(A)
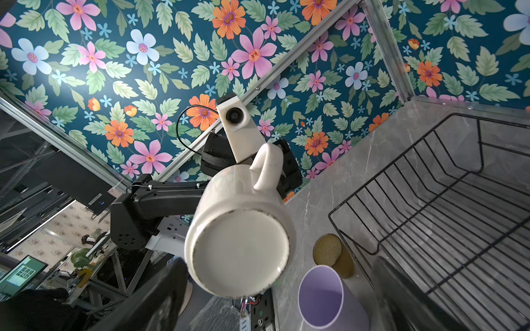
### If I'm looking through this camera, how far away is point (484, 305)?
10.6 inches

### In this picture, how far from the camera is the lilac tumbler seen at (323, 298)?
14.0 inches

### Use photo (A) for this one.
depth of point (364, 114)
28.6 inches

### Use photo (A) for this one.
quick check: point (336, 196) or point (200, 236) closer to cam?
Point (200, 236)

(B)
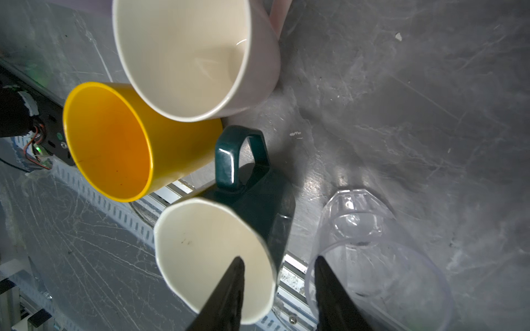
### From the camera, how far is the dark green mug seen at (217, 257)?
5.8 inches

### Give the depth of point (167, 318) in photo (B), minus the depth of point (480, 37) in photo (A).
-3.0 inches

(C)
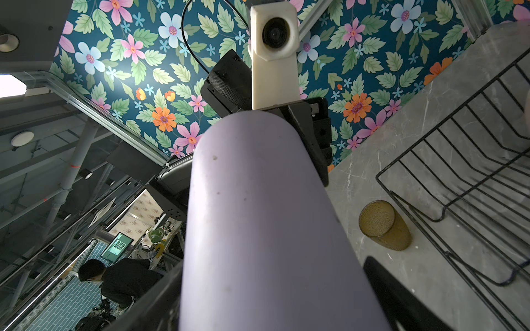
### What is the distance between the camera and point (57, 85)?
26.0 inches

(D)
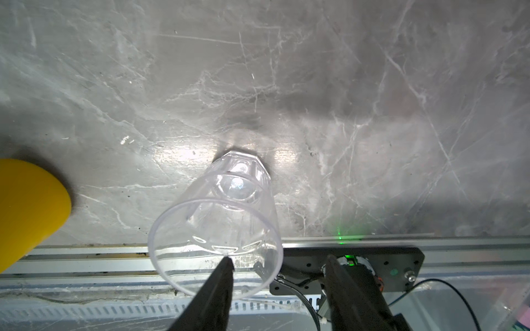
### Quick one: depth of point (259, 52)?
6.0 inches

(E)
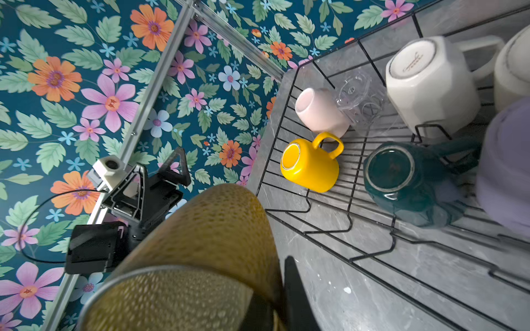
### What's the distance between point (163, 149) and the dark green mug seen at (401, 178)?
26.5 inches

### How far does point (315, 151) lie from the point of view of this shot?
13.5 inches

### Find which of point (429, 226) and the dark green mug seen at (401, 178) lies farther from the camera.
Point (429, 226)

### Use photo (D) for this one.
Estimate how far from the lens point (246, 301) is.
10.6 inches

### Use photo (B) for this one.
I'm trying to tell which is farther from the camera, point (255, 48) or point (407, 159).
Point (407, 159)

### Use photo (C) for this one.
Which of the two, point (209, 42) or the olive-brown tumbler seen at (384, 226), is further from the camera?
Point (209, 42)

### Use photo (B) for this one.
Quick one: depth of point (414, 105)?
6.3 inches

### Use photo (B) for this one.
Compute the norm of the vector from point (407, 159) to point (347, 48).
4.2 inches

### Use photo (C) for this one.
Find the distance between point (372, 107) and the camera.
26.0 inches

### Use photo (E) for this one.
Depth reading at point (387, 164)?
7.7 inches

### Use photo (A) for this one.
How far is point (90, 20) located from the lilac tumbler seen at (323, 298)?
35.9 inches

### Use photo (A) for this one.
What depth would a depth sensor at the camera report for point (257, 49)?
23.7 inches

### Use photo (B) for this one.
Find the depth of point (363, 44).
6.2 inches

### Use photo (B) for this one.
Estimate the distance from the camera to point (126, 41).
4.1 inches

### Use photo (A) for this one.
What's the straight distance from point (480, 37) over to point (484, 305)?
19.3 inches

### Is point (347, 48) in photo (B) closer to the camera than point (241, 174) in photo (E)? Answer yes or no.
Yes

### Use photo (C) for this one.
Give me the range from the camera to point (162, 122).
28.6 inches

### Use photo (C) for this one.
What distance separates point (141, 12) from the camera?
22.7 inches

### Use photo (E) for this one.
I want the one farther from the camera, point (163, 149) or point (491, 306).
Point (163, 149)

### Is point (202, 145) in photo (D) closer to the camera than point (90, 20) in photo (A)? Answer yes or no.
Yes

